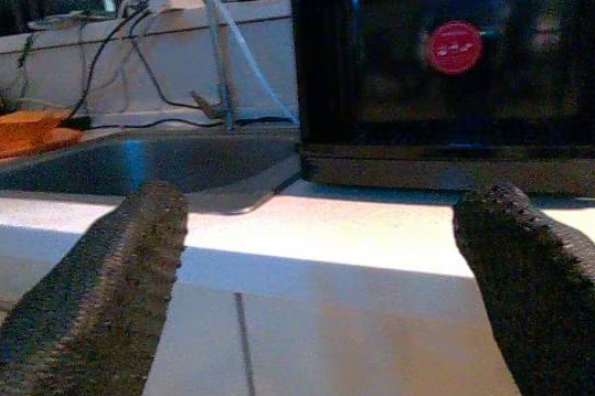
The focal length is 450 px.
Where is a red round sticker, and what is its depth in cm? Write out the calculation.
Position in the image: (456, 45)
Endpoints: (425, 47), (482, 47)
Apparent size = 482 - 425 = 57 px
Actual size ≈ 5.0 cm
Distance from the camera = focal length × actual size / apparent size = 450 × 5.0 / 57 = 39.5 cm
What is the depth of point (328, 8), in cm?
42.3
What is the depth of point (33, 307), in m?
0.062
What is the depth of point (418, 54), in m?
0.420
